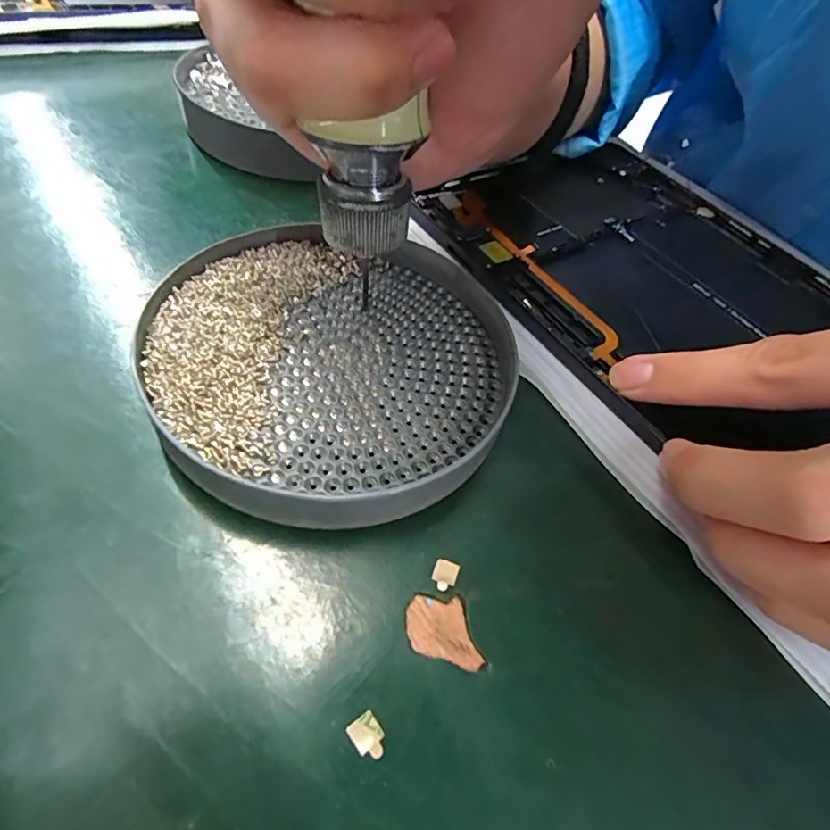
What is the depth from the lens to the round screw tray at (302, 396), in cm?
15.9
